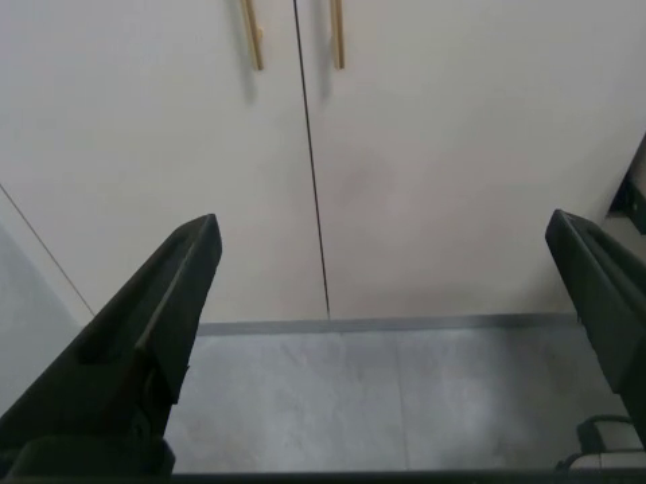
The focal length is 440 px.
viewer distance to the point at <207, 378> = 768 millimetres
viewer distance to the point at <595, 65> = 425 millimetres
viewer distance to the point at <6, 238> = 624 millimetres
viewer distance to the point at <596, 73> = 432 millimetres
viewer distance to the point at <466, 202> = 548 millimetres
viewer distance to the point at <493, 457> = 652 millimetres
